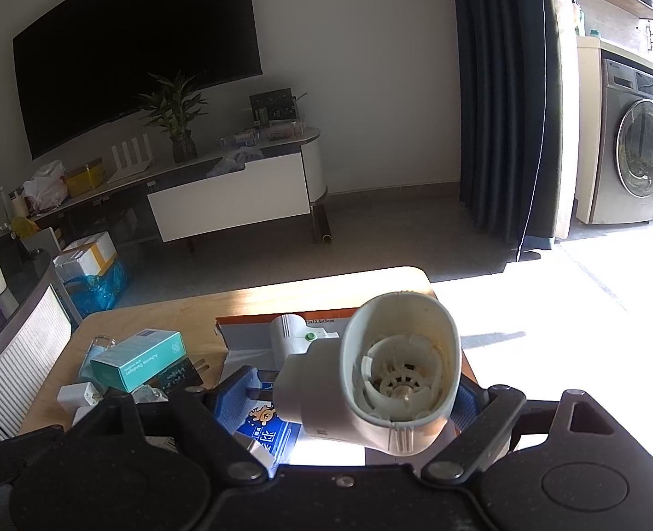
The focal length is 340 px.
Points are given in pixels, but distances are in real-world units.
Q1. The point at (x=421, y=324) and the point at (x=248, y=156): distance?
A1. The point at (x=248, y=156) lies at a distance from the point at (x=421, y=324) of about 3.9 feet.

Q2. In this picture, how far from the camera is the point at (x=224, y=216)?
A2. Looking through the camera, the point at (x=224, y=216) is about 4.0 feet away.

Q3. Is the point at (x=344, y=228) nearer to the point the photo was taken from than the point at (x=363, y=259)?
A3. nope

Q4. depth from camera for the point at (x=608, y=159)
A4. Seen from the camera, the point at (x=608, y=159) lies at a depth of 3.6 feet.

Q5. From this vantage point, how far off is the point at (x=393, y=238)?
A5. The depth of the point at (x=393, y=238) is 4.5 feet.

